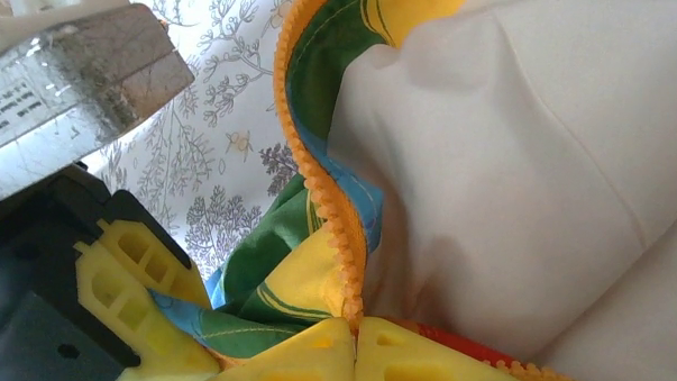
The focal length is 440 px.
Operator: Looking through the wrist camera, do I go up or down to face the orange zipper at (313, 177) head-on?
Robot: The answer is up.
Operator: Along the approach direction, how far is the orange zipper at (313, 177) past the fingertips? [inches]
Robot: Looks like 1.3 inches.
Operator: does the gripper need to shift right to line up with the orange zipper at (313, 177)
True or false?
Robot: false
